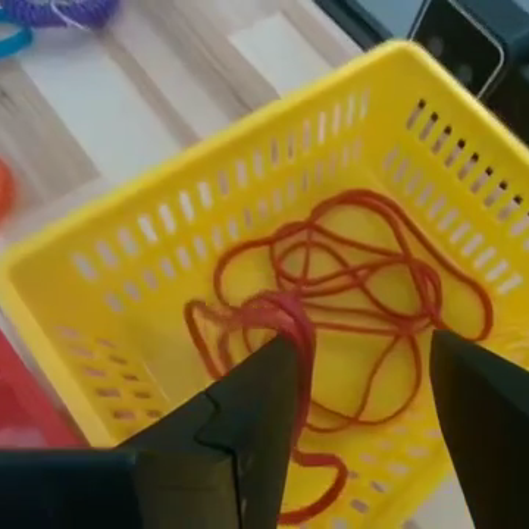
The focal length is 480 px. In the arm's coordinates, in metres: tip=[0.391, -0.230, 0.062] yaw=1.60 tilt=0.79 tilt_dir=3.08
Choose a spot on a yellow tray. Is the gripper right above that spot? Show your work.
Yellow tray: pixel (387, 131)
Where the gripper would land: (338, 401)
Gap right in the image: about 0.018 m
Gap up in the image: about 0.101 m
Image right, in the arm's axes = (cos(yaw), sin(yaw)) = (cos(1.60), sin(1.60)) = (-0.029, 1.000)
Image up, in the arm's axes = (-sin(yaw), cos(yaw)) = (-1.000, -0.029)
Move = gap right * image right + gap up * image up = 0.018 * (-0.029, 1.000) + 0.101 * (-1.000, -0.029) = (-0.102, 0.015) m
Goal = tip + move = (0.391, -0.230) + (-0.102, 0.015) = (0.289, -0.215) m
Distance to move = sqrt((-0.102)^2 + 0.015^2) = 0.103 m
Lined up (within 0.02 m)? 0.103 >= 0.02, so no
